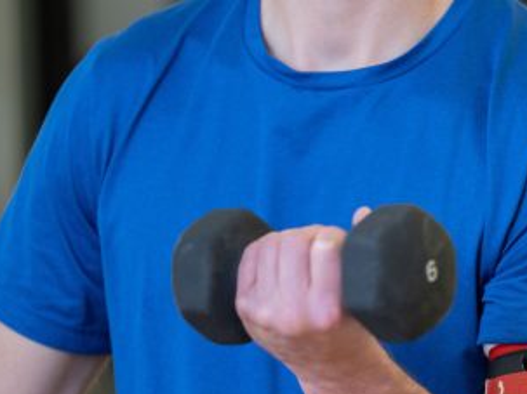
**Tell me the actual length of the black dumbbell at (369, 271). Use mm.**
192

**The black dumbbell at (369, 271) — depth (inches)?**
74.1

